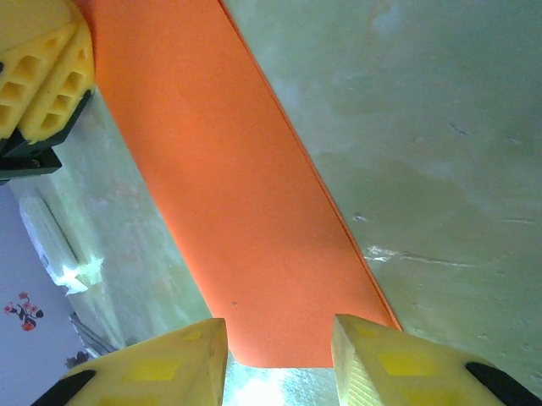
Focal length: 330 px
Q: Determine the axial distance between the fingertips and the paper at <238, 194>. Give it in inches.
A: 1.7
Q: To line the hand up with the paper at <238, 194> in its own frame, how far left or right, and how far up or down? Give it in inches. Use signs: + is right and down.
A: (-0.6, -0.9)
